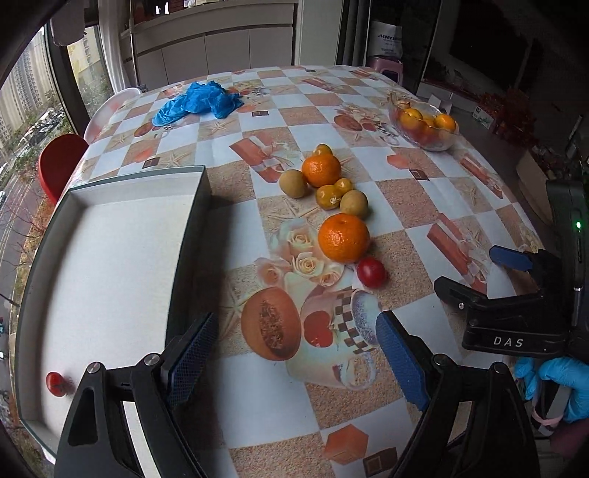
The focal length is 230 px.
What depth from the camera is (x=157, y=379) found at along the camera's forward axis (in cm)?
6.1

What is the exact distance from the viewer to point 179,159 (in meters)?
0.241

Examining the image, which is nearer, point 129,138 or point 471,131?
point 129,138

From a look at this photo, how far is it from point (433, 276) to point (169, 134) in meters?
0.388

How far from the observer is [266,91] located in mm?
358

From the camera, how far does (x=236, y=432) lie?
111 mm

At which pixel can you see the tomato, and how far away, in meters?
(372, 271), 0.158 meters

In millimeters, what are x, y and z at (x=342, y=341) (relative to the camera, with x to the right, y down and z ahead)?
(32, 63, 148)

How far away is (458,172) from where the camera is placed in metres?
0.265

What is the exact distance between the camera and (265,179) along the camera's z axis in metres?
0.222

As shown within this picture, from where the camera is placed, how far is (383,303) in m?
0.163

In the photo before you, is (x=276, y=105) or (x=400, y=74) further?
(x=400, y=74)

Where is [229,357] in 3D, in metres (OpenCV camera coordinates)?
(-0.046, 0.072, 0.138)

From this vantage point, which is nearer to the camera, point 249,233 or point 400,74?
point 249,233

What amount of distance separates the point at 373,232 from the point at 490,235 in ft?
0.570

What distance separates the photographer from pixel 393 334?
0.299ft

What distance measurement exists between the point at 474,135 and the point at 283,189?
270.0cm

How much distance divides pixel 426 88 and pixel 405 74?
0.308 metres
